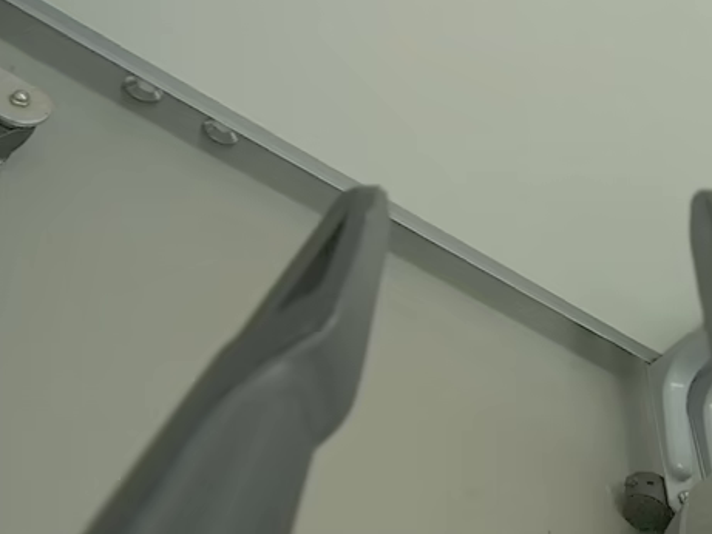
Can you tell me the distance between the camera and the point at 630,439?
88.7 centimetres

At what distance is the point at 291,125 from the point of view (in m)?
0.744

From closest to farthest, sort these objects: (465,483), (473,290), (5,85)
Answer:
(5,85) → (465,483) → (473,290)

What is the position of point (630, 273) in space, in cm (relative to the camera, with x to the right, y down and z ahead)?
(29.9, 1.1, 80.1)

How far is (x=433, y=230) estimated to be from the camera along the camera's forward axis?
0.805 m

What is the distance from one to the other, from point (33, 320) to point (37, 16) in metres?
0.279

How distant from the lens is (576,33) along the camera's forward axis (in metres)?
0.623

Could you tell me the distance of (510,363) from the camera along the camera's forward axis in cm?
85.9

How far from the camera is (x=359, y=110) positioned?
71.7cm

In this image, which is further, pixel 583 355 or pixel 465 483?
pixel 583 355

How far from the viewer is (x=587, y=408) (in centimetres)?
87.8

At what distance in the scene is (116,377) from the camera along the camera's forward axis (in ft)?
2.055

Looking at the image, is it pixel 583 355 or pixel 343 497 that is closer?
pixel 343 497

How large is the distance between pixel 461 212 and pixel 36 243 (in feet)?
1.235

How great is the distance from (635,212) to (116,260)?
1.582ft

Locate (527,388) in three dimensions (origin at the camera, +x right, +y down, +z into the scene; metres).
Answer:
(0.191, 0.136, 0.847)

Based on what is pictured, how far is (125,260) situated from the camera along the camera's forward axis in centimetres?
68.8

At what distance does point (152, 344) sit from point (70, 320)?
0.062m

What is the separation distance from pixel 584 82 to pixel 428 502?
39.7 centimetres

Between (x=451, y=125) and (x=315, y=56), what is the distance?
139 mm

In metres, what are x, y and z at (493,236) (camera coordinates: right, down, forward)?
(0.145, -0.030, 0.796)

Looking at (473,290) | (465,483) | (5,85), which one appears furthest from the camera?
(473,290)
